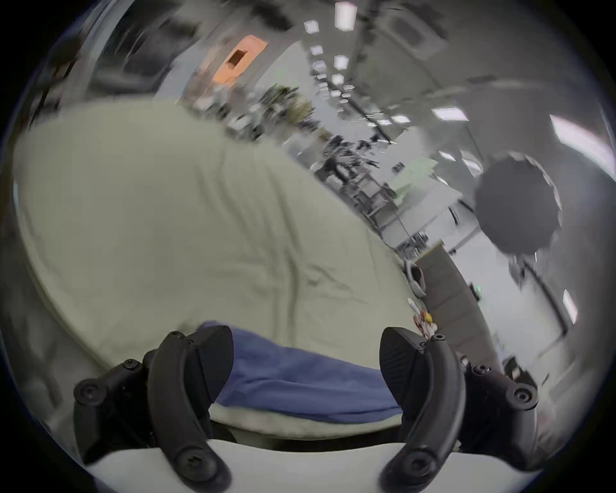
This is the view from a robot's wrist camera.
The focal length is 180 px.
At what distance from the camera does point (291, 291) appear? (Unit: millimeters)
346 millimeters
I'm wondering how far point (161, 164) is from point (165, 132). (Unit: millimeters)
199 millimeters
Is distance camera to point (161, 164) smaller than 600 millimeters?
Yes
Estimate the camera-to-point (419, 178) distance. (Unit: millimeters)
3417 millimeters
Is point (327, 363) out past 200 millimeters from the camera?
Yes
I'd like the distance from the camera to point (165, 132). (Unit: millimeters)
359 millimeters
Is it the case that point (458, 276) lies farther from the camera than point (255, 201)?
Yes
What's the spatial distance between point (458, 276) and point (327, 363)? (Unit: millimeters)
1206 millimeters
